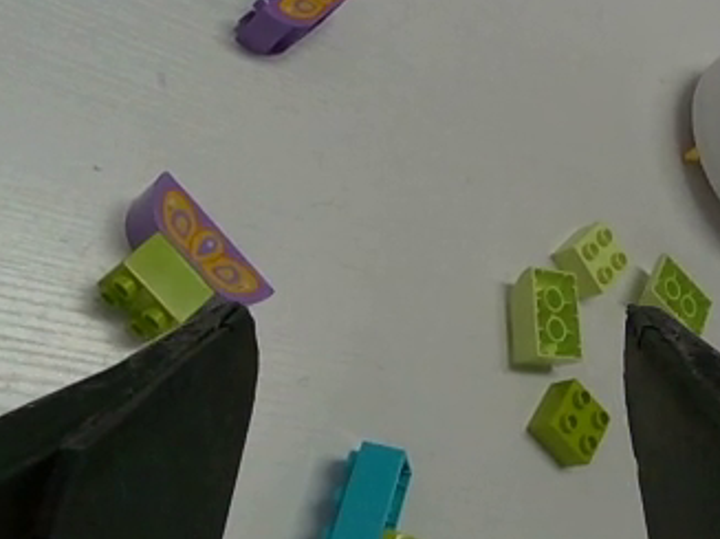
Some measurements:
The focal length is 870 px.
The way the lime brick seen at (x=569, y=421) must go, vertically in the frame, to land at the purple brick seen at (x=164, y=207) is up.
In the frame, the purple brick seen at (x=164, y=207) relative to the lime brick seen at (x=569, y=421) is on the left.
